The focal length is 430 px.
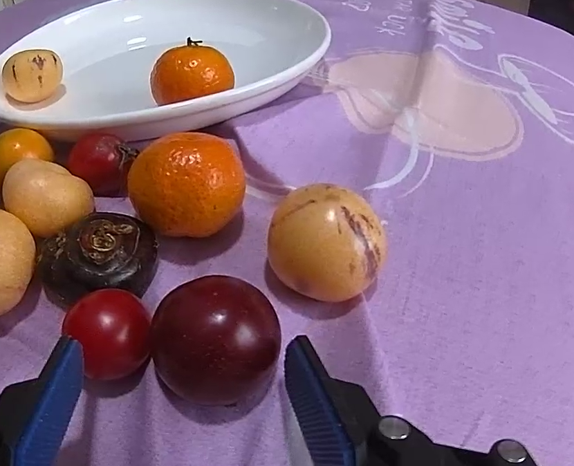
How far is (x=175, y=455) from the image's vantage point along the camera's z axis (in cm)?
11.7

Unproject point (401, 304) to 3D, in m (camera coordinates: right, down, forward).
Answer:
(0.047, 0.028, 0.165)

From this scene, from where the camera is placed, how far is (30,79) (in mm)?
231

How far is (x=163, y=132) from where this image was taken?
206 mm

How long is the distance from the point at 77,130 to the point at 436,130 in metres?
0.208

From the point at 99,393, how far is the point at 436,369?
12.1cm

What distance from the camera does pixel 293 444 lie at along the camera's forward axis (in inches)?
4.88

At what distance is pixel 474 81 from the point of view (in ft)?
1.031

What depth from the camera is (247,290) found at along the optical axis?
0.132 meters

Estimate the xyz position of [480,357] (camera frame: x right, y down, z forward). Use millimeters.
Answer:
(78, 47, 150)

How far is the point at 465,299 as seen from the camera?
0.167 meters

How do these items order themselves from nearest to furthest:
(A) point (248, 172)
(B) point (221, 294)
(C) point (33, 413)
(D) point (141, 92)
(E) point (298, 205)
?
(C) point (33, 413)
(B) point (221, 294)
(E) point (298, 205)
(A) point (248, 172)
(D) point (141, 92)

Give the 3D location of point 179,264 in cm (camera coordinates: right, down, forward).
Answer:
(-4.4, 1.3, 17.2)

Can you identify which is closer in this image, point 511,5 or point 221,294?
point 221,294

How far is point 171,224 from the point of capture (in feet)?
0.534

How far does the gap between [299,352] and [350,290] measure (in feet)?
0.148

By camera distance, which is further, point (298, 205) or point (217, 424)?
point (298, 205)

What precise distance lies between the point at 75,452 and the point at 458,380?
0.136 meters

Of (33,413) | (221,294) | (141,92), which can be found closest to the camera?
(33,413)

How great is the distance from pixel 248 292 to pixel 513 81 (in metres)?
0.334

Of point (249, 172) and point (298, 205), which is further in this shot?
point (249, 172)

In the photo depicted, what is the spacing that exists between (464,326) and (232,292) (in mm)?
97

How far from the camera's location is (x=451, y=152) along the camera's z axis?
9.39 inches
